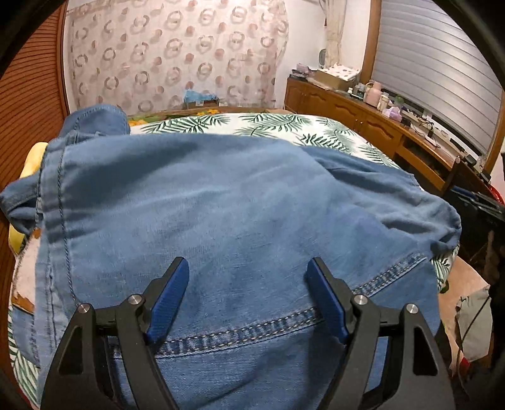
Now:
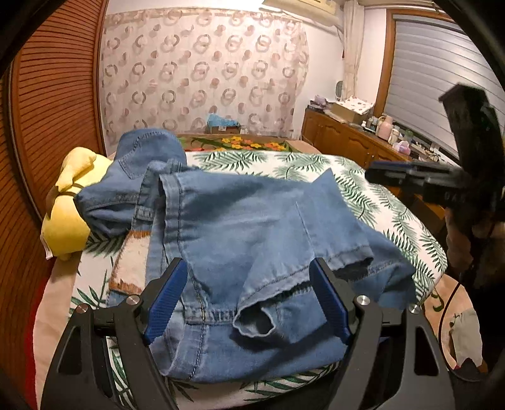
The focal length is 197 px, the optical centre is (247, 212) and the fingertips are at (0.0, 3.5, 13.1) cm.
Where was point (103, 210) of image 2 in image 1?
[21, 208]
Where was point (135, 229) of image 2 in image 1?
[38, 227]
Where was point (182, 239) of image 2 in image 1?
[69, 235]
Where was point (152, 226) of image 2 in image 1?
[43, 222]
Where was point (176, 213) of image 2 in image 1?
[56, 201]
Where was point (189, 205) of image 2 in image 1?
[70, 187]
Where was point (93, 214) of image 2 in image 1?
[12, 214]
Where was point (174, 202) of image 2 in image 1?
[51, 186]
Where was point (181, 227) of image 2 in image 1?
[65, 219]
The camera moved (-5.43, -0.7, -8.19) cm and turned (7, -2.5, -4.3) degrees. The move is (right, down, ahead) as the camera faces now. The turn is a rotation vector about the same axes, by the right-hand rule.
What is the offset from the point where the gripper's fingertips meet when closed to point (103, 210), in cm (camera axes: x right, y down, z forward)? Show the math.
In image 1: (21, 208)
Lens distortion: too large to triangulate
Estimated depth ≈ 18.1 cm
Right of the camera ≈ -16.5 cm
Down from the camera ≈ -0.2 cm
Offset = (right, down, depth) - fingertips = (-16.5, -0.2, 18.1) - (0.0, 3.5, 13.1) = (-16.5, -3.7, 5.0) cm
Between the fingers? no
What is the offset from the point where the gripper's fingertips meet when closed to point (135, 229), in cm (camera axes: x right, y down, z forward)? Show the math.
In image 1: (38, 227)
Lens distortion: too large to triangulate
Estimated depth ≈ 17.4 cm
Right of the camera ≈ -11.2 cm
Down from the camera ≈ 1.7 cm
Offset = (right, down, depth) - fingertips = (-11.2, 1.7, 17.4) - (0.0, 3.5, 13.1) = (-11.2, -1.8, 4.3) cm
Between the fingers? no
